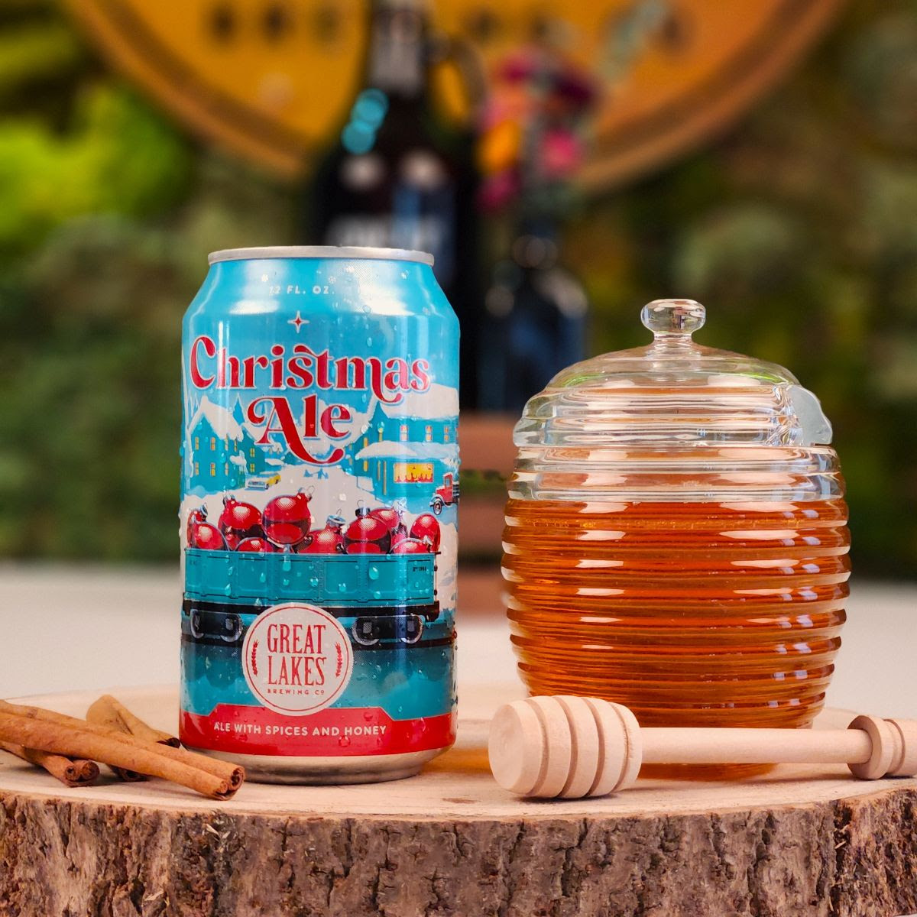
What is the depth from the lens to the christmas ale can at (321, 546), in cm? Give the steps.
Opposite edges: (318, 246), (318, 782)
Physical size across the view ≈ 12.1 cm
Apparent size = 782 - 246 = 536 px
Focal length ≈ 2370 px
Depth = focal length * physical size / apparent size = 2370 * 12.1 / 536 = 53.5 cm
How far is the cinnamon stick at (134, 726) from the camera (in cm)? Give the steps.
Opposite edges: (86, 711), (180, 743)
Physical size across the view ≈ 2.4 cm
Apparent size = sqrt((180 - 86)^2 + (743 - 711)^2) = 99 px
Depth = focal length * physical size / apparent size = 2370 * 2.4 / 99 = 57.5 cm
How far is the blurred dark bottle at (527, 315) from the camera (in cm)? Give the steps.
Opposite edges: (530, 218), (514, 414)
Physical size across the view ≈ 9.6 cm
Apparent size = sqrt((530 - 514)^2 + (414 - 218)^2) = 197 px
Depth = focal length * physical size / apparent size = 2370 * 9.6 / 197 = 115.5 cm
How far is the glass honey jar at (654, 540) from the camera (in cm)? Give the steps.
Opposite edges: (675, 298), (675, 727)
Physical size across the view ≈ 10.1 cm
Apparent size = 727 - 298 = 429 px
Depth = focal length * physical size / apparent size = 2370 * 10.1 / 429 = 55.8 cm
